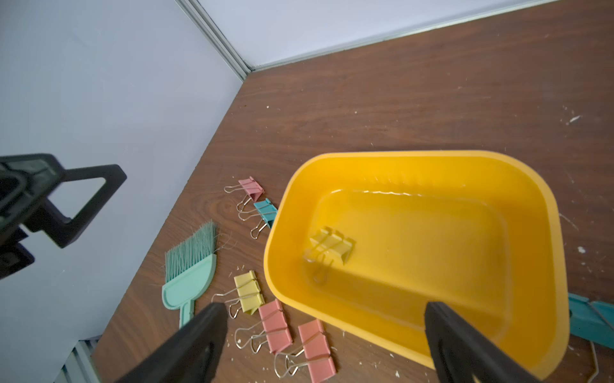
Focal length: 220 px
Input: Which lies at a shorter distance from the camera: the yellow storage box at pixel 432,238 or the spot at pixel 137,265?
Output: The yellow storage box at pixel 432,238.
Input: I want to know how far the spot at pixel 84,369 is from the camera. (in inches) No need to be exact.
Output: 16 inches.
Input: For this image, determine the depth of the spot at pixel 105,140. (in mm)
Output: 439 millimetres.
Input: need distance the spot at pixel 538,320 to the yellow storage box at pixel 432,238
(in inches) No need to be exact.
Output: 4 inches.
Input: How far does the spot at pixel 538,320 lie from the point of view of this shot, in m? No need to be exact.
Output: 0.15 metres.
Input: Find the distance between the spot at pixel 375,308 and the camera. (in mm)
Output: 234 millimetres.
